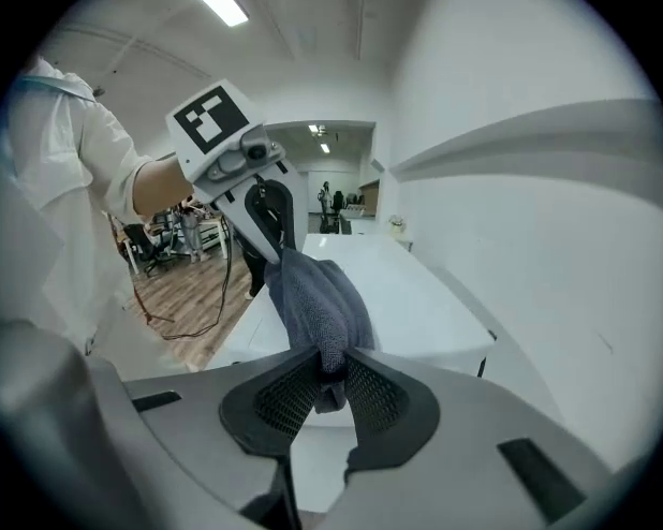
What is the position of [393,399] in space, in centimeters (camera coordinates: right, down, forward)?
(2.7, 6.0, 5.6)

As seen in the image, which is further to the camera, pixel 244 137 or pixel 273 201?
pixel 273 201

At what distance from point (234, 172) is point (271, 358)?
163 millimetres

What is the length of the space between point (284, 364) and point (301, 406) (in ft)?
0.110

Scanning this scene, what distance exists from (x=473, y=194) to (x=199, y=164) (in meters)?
1.046

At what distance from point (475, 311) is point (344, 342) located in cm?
74.2

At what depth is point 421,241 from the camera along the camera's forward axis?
1.260 meters

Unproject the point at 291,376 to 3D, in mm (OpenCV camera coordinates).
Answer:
(-21, 57, 72)

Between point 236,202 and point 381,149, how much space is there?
2.288 meters

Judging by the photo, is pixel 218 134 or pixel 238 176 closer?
pixel 218 134

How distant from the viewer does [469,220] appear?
2.262 ft

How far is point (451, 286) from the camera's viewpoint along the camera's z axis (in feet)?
2.298

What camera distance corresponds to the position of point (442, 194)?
943mm

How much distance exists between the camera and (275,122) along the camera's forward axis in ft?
5.634

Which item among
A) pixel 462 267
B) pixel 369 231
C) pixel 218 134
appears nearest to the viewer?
pixel 218 134

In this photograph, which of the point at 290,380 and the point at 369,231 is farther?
the point at 369,231

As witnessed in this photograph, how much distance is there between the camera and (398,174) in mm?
1816

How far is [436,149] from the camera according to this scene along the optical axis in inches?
31.53

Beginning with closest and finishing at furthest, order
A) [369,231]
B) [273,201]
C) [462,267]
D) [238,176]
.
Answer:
[238,176]
[273,201]
[462,267]
[369,231]

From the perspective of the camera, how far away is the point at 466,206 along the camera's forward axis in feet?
2.333

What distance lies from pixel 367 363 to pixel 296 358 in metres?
0.042

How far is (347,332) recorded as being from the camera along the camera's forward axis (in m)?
0.114

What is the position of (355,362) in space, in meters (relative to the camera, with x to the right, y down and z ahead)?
(0.015, 0.062, 0.093)
